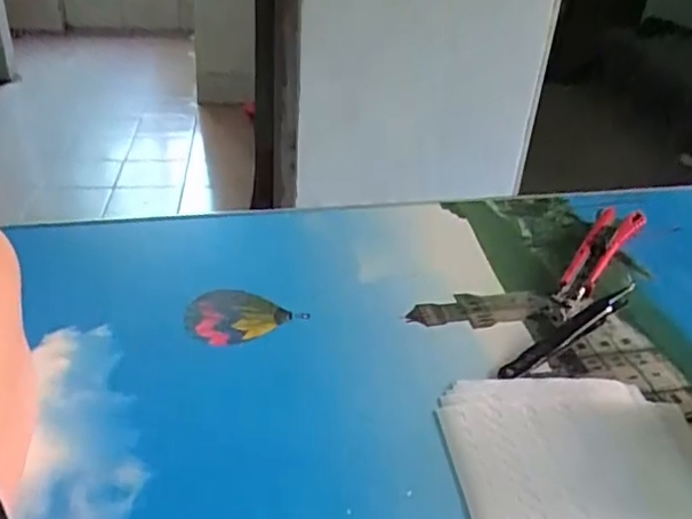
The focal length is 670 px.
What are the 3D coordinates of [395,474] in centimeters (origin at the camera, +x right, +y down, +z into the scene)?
(2.0, 8.9, 27.6)

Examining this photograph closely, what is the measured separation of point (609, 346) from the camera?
1.157ft

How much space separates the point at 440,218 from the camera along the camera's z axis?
1.517 feet

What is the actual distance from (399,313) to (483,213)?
15.4 cm

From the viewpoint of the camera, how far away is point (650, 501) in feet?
0.88

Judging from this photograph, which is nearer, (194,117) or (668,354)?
(668,354)

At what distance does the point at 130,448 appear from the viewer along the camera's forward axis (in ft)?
0.92

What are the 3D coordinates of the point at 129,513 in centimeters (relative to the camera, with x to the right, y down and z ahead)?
(-8.2, 9.6, 25.4)

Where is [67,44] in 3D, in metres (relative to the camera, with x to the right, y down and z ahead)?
(-0.936, -0.725, 2.259)

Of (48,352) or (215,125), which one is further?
(215,125)

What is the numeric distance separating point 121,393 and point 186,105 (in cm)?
183.0

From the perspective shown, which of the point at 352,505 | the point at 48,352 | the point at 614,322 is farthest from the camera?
the point at 614,322

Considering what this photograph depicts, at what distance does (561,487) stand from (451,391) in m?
0.07

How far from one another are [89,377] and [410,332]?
160 mm

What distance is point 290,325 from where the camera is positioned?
35.1 cm

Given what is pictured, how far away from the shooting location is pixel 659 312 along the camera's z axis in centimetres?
37.6

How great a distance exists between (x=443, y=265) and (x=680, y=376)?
14.1cm

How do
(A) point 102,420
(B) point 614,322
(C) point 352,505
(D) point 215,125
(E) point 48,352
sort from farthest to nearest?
1. (D) point 215,125
2. (B) point 614,322
3. (E) point 48,352
4. (A) point 102,420
5. (C) point 352,505

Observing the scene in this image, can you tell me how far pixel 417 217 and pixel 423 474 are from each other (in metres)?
0.21

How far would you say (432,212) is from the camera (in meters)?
0.47

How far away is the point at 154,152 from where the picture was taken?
207.3 centimetres

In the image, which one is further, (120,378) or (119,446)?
(120,378)

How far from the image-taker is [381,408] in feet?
1.00
